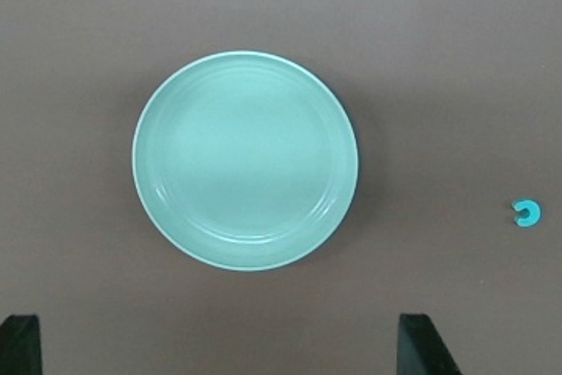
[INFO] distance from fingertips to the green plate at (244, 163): 38 centimetres
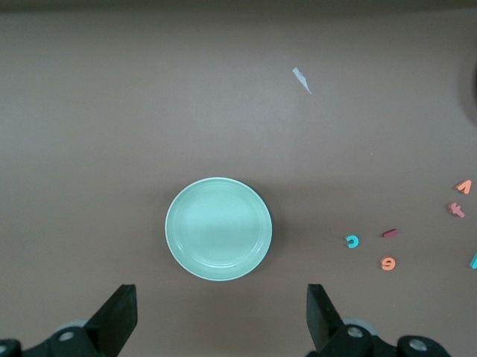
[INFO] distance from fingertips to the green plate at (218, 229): 39 centimetres
